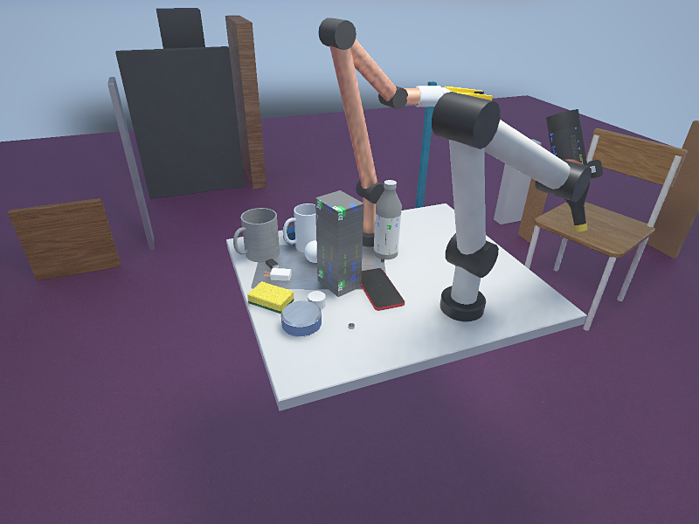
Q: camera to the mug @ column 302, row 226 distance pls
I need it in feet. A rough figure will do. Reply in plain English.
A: I'd say 4 feet.
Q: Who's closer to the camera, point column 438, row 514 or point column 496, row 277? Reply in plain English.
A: Should be point column 496, row 277.
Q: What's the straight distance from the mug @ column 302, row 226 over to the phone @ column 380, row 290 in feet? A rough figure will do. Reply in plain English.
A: Roughly 1 foot in a straight line.
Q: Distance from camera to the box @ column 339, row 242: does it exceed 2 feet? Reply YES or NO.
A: YES
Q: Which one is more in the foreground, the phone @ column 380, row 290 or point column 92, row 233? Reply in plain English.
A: The phone @ column 380, row 290 is closest.
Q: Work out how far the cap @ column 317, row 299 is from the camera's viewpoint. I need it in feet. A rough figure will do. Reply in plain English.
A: That's 3 feet.
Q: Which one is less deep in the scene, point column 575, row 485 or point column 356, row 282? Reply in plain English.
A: That would be point column 356, row 282.
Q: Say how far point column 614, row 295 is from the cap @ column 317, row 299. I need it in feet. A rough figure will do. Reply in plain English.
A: 7 feet
